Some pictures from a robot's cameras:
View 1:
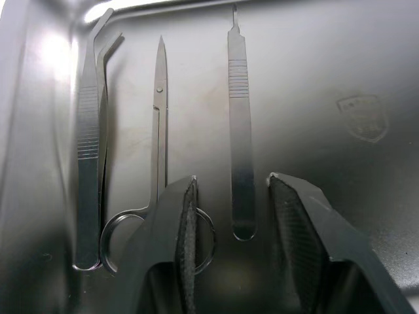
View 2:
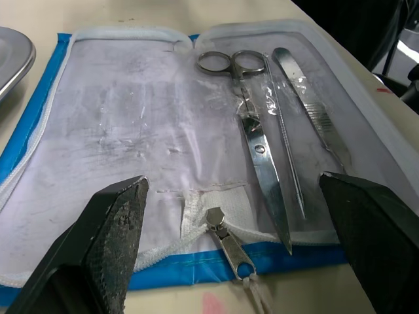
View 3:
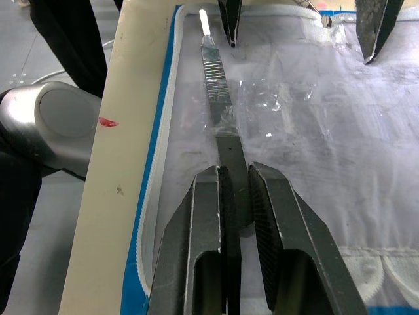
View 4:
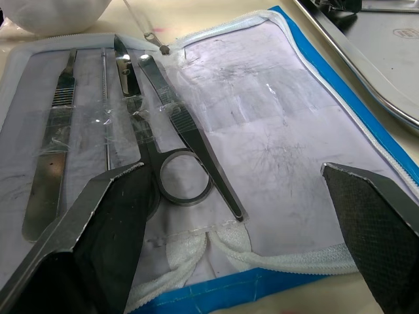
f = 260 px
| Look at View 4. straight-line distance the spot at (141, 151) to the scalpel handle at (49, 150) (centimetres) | 4.3 |
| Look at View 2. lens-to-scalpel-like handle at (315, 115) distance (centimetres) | 12.9 |
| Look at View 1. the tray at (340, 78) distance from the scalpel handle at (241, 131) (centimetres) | 5.5 |
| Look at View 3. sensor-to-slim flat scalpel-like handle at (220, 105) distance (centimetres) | 12.7 |
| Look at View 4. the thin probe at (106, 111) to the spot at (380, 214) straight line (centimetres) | 12.3 |
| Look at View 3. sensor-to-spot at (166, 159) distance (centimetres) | 11.4 |
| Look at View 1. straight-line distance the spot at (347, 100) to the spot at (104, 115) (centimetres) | 11.0 |
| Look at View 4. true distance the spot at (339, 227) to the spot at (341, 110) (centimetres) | 6.3 |
